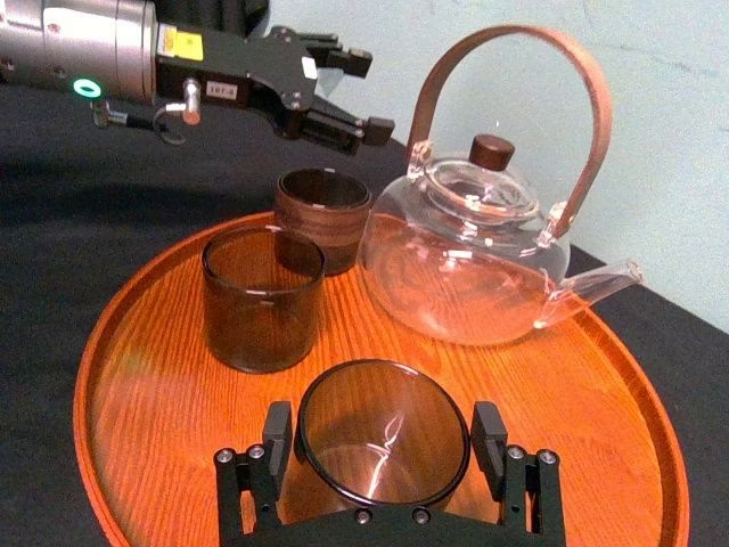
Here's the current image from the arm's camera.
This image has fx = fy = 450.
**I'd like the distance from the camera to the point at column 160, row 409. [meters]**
I'd say 0.225 meters.

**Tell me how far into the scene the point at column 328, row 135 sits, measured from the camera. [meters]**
It's roughly 0.292 meters from the lens.

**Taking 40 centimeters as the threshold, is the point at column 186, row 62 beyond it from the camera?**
nope

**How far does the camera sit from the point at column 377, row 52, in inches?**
Looks like 25.7 inches.

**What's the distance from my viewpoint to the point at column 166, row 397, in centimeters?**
23.2 centimeters.

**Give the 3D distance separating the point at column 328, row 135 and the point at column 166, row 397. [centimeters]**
18.5 centimeters or so.

